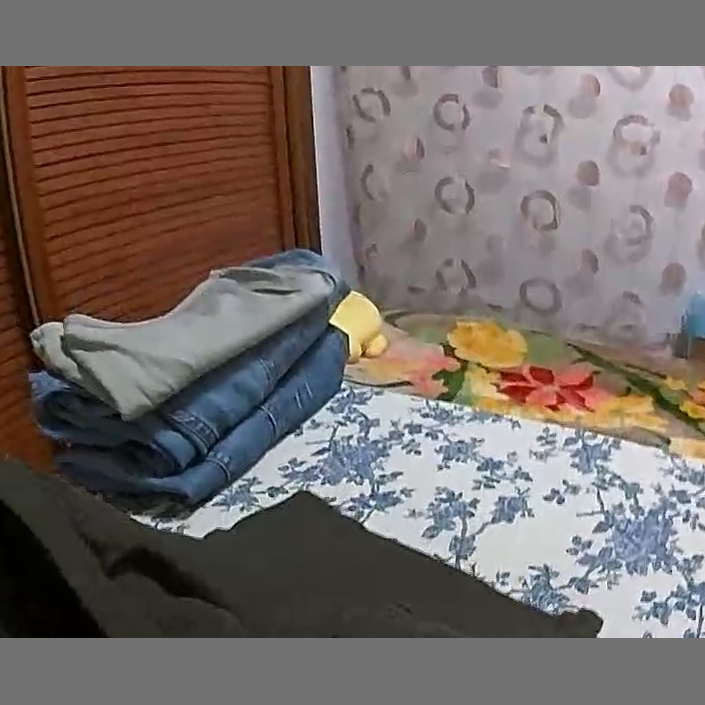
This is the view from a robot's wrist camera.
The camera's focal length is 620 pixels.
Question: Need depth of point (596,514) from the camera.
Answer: Point (596,514) sits about 17.7 inches away.

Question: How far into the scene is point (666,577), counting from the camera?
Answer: Point (666,577) sits about 14.8 inches away.

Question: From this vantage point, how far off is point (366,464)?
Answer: 20.8 inches from the camera.

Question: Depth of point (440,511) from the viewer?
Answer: Maybe 18.4 inches.

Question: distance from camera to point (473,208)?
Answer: Around 88.4 inches.

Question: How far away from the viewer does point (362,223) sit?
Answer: 98.4 inches from the camera.

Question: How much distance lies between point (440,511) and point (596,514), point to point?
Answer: It comes to 4.8 inches.

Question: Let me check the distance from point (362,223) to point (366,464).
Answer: Close to 81.2 inches.

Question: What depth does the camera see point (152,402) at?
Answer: Approximately 18.0 inches.

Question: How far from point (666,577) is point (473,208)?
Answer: Approximately 78.9 inches.

